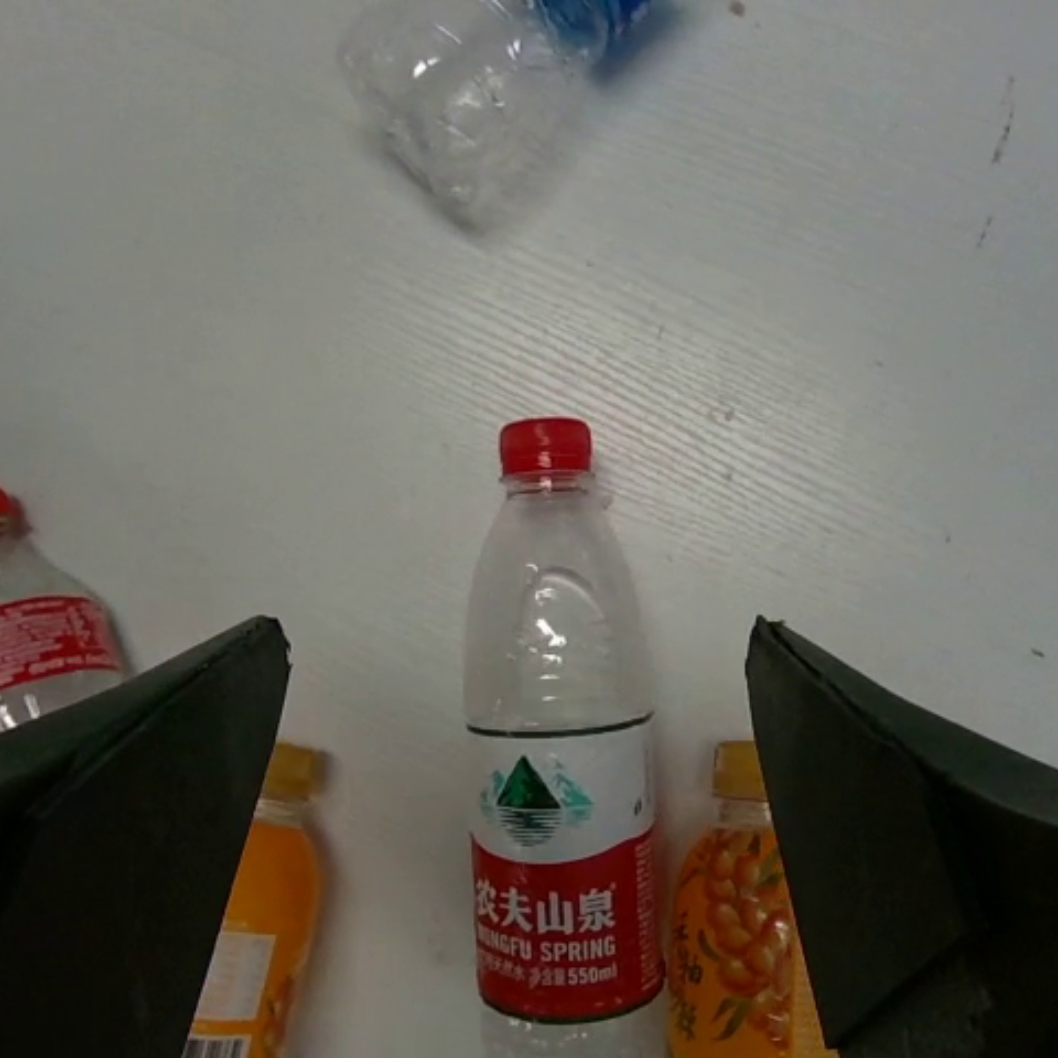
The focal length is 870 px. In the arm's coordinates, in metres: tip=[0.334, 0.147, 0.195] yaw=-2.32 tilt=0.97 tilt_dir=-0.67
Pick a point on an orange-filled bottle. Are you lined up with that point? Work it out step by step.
Orange-filled bottle: at (274, 902)
Where the gripper would land if it went straight down: (579, 625)
Error right in the image ≈ -0.101 m
Error up in the image ≈ -0.094 m
Image right, in the arm's axes = (cos(yaw), sin(yaw)) = (cos(-2.32), sin(-2.32)) = (-0.681, -0.732)
Image up, in the arm's axes = (-sin(yaw), cos(yaw)) = (0.732, -0.681)
Move = error right × image right + error up × image up = -0.101 × (-0.681, -0.732) + (-0.094) × (0.732, -0.681) = (0.000, 0.138) m
Target = tip + move = (0.334, 0.147) + (0.000, 0.138) = (0.334, 0.285) m
Length of the move = √(0.000² + 0.138²) = 0.138 m
Lined up (within 0.02 m)? 0.138 ≥ 0.02, so no
